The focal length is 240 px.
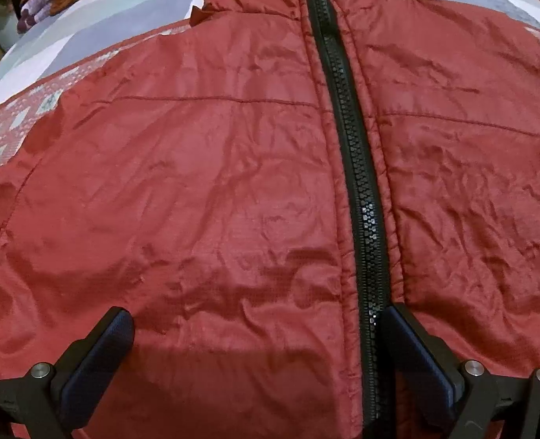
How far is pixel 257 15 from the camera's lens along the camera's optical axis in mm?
149

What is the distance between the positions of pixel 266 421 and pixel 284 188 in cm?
10.6

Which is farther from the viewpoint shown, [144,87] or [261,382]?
[144,87]

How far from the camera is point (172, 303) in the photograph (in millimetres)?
103

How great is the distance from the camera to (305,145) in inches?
4.87

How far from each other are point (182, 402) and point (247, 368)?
0.115 feet

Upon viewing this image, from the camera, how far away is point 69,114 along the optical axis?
0.440 feet

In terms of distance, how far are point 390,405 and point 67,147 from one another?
240 millimetres

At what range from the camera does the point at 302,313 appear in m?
0.102

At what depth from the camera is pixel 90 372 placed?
5.8 cm

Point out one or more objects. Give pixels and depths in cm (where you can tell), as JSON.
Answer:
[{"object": "red-and-white checked blanket", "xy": [18, 123]}, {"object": "black chunky zipper", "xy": [356, 174], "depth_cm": 11.7}, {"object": "large padded red jacket", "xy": [187, 190], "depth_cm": 11.6}]

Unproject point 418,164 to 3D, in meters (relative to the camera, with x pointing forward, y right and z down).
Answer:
(0.113, 0.078, -0.028)

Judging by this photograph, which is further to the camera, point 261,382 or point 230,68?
point 230,68

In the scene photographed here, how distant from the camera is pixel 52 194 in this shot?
0.117m

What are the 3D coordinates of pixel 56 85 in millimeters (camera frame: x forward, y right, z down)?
(222, -299, -189)

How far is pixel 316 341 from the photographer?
0.098 metres

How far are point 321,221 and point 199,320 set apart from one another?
0.228ft
